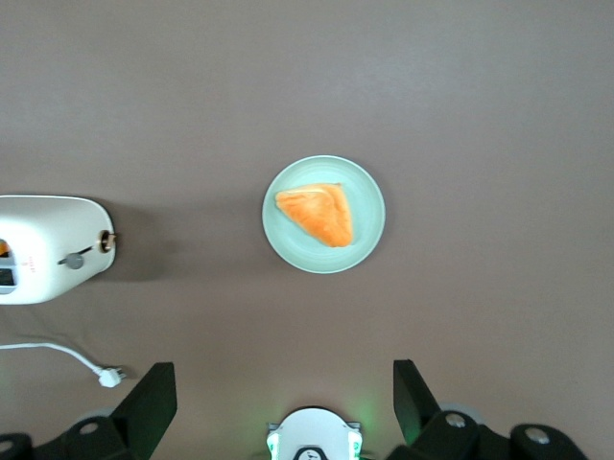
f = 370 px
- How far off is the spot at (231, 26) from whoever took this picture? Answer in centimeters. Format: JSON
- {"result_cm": 55.6}
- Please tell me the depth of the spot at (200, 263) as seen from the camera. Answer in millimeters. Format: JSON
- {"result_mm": 658}
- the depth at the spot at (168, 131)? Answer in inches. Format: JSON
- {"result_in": 23.7}
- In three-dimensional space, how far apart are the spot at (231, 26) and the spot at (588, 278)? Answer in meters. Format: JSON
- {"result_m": 0.727}
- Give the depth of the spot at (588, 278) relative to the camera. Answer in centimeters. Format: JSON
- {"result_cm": 63.9}
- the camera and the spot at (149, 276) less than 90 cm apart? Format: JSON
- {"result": true}
